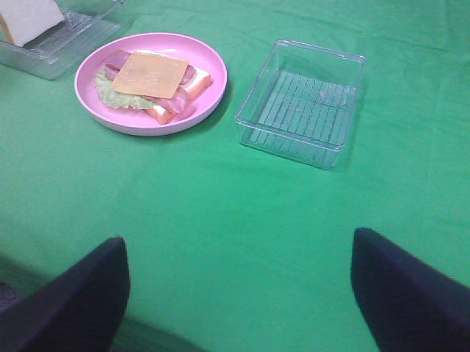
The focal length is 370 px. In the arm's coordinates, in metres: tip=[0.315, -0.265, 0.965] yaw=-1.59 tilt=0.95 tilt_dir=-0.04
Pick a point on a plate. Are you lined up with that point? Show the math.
Plate: at (87, 102)
Spot straight below the gripper: (220, 350)
Offset right in the image ≈ -0.177 m
Offset up in the image ≈ 0.294 m
Image right, in the arm's axes = (cos(yaw), sin(yaw)) = (cos(-1.59), sin(-1.59)) = (-0.019, -1.000)
Image up, in the arm's axes = (-sin(yaw), cos(yaw)) = (1.000, -0.019)
Move = offset right × image right + offset up × image up = -0.177 × (-0.019, -1.000) + 0.294 × (1.000, -0.019) = (0.297, 0.171) m
Goal = tip + move = (0.315, -0.265) + (0.297, 0.171) = (0.612, -0.094) m
Length of the move = √(0.297² + 0.171²) = 0.343 m
Lined up (within 0.02 m)? 0.343 ≥ 0.02, so no
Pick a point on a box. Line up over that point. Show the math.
Box: at (300, 102)
Spot straight below the gripper: (220, 350)
Offset right in the image ≈ 0.112 m
Offset up in the image ≈ 0.322 m
Image right, in the arm's axes = (cos(yaw), sin(yaw)) = (cos(-1.59), sin(-1.59)) = (-0.019, -1.000)
Image up, in the arm's axes = (-sin(yaw), cos(yaw)) = (1.000, -0.019)
Move = offset right × image right + offset up × image up = 0.112 × (-0.019, -1.000) + 0.322 × (1.000, -0.019) = (0.320, -0.118) m
Goal = tip + move = (0.315, -0.265) + (0.320, -0.118) = (0.635, -0.383) m
Length of the move = √(0.320² + (-0.118)²) = 0.341 m
Already lined up (within 0.02 m)? 0.341 ≥ 0.02, so no
